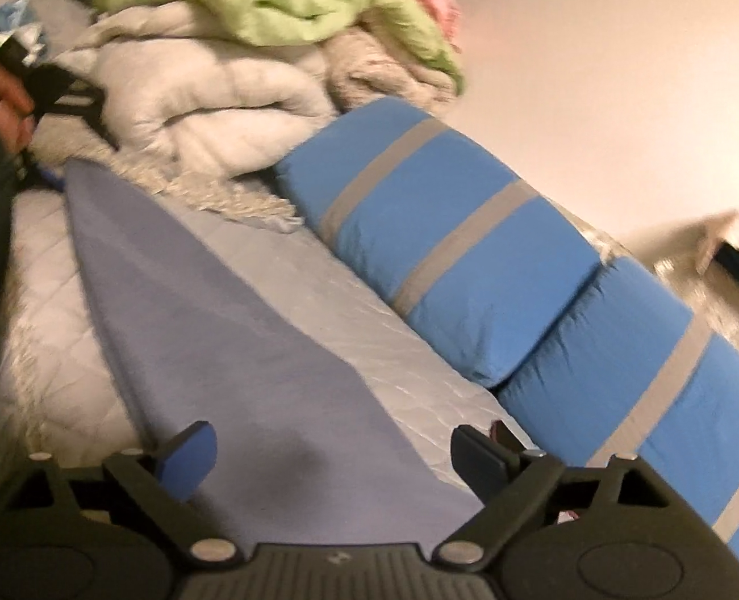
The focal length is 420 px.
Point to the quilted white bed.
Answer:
(373, 330)

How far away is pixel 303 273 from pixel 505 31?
1046mm

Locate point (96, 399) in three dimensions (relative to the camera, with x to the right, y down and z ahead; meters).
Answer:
(-0.140, 0.050, 0.180)

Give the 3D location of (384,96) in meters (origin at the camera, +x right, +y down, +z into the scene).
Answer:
(0.037, -0.407, 0.773)

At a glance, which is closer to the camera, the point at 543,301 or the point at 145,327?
the point at 145,327

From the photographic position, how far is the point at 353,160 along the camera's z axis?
28.46 inches

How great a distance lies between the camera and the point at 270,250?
1.809ft

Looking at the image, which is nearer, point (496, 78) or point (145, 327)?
point (145, 327)

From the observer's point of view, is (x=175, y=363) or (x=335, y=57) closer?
(x=175, y=363)

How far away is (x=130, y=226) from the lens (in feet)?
1.052

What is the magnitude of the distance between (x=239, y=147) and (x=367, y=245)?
0.285 metres

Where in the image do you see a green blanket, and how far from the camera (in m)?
(276,7), 0.546 m

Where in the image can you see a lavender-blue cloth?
(225, 307)

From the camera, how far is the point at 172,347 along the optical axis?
23.6cm

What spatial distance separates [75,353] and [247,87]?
1.979ft

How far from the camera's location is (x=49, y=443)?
145 millimetres

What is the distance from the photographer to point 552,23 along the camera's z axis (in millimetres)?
944

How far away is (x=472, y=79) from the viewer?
1.084 meters

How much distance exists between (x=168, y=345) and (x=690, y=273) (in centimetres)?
76.5

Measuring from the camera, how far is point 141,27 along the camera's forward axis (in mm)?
527
